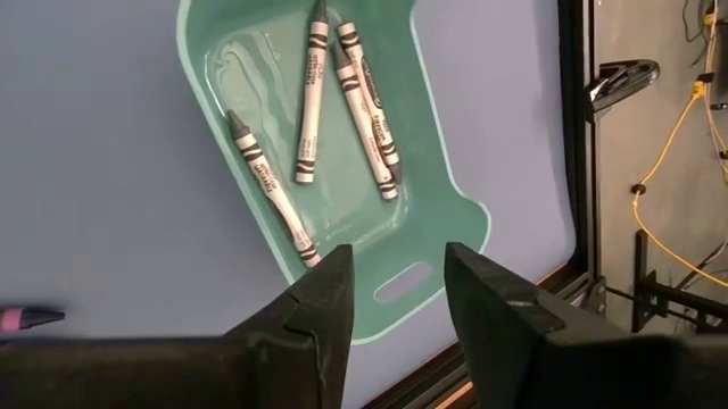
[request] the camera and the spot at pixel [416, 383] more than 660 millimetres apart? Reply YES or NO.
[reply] NO
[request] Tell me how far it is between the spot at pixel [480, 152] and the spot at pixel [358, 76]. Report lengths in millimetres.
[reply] 110 millimetres
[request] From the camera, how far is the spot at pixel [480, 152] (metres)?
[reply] 0.260 metres
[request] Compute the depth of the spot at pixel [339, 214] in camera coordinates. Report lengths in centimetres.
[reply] 21.2 centimetres
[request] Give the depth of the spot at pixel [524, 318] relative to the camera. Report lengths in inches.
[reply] 2.6 inches
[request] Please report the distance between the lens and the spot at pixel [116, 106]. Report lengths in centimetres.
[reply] 15.2 centimetres
